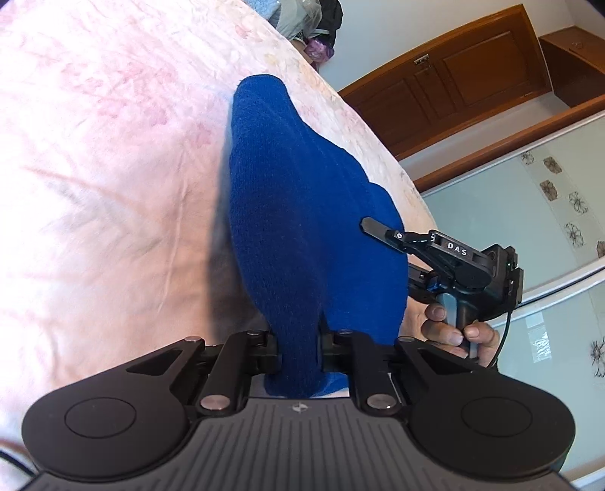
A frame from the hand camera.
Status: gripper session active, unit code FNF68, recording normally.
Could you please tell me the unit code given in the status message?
FNF68
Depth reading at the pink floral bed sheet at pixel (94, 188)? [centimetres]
Approximately 10.8 cm
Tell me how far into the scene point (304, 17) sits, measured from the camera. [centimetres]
Approximately 125.3 cm
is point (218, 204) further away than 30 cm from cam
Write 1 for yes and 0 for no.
0
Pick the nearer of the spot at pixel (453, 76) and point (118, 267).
Point (118, 267)
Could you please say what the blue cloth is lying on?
A pale pink sheet
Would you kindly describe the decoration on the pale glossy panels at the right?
They have small flower designs and little brownish square motifs on them.
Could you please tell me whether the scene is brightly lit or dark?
The scene is brightly lit.
